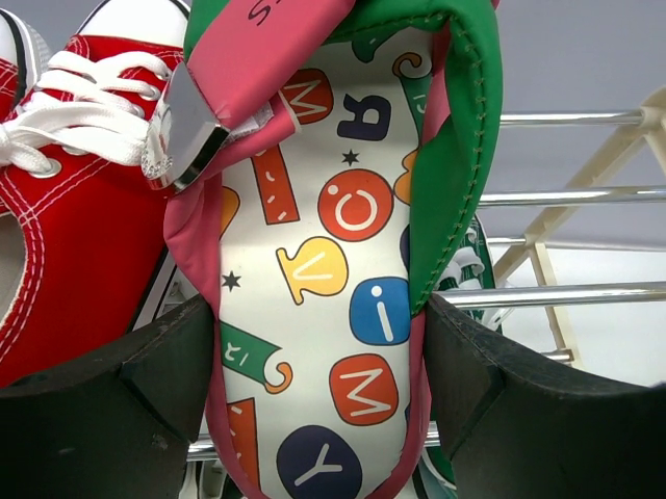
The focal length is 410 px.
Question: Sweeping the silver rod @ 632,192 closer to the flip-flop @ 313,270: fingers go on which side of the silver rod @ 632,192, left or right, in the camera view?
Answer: Right

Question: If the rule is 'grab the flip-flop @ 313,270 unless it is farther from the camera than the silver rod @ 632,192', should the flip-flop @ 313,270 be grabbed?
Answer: Yes

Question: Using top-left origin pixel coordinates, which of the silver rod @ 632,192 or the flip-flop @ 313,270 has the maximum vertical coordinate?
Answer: The flip-flop

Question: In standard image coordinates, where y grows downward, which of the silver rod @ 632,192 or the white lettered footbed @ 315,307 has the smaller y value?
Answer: The silver rod

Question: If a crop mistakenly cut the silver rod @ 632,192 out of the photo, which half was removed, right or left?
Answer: Right

